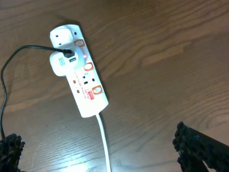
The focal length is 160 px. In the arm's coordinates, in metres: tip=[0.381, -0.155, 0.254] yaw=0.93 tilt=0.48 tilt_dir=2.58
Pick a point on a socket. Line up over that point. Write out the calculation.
Socket: at (79, 79)
Spot straight below the gripper: (97, 106)
Offset right in the picture ≈ -0.038 m
Offset up in the picture ≈ 0.061 m
Picture right, in the arm's axes = (cos(yaw), sin(yaw)) = (cos(0.93), sin(0.93)) = (0.598, 0.802)
Picture up, in the arm's axes = (-sin(yaw), cos(yaw)) = (-0.802, 0.598)
Move = offset right × picture right + offset up × picture up = -0.038 × (0.598, 0.802) + 0.061 × (-0.802, 0.598) = (-0.072, 0.006) m
New position = tip + move = (0.381, -0.155) + (-0.072, 0.006) = (0.309, -0.149) m
Length of the move = √((-0.072)² + 0.006²) = 0.072 m
Lined up before the move (within 0.02 m)? 0.072 ≥ 0.02, so no
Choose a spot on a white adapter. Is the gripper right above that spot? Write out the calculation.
White adapter: at (62, 61)
Spot straight below the gripper: (97, 106)
Offset right in the picture ≈ -0.067 m
Offset up in the picture ≈ 0.092 m
Picture right, in the arm's axes = (cos(yaw), sin(yaw)) = (cos(0.93), sin(0.93)) = (0.598, 0.802)
Picture up, in the arm's axes = (-sin(yaw), cos(yaw)) = (-0.802, 0.598)
Move = offset right × picture right + offset up × picture up = -0.067 × (0.598, 0.802) + 0.092 × (-0.802, 0.598) = (-0.114, 0.001) m
New position = tip + move = (0.381, -0.155) + (-0.114, 0.001) = (0.267, -0.154) m
Length of the move = √((-0.114)² + 0.001²) = 0.114 m
Lined up (within 0.02 m)? 0.114 ≥ 0.02, so no
